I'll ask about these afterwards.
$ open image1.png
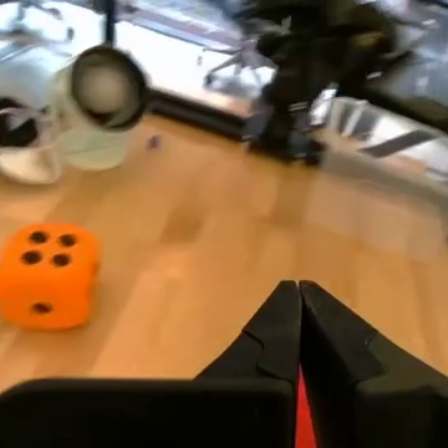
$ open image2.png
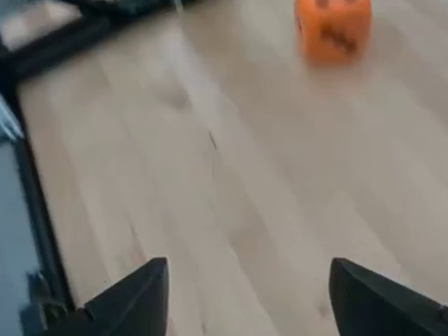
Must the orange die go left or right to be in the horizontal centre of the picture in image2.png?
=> left
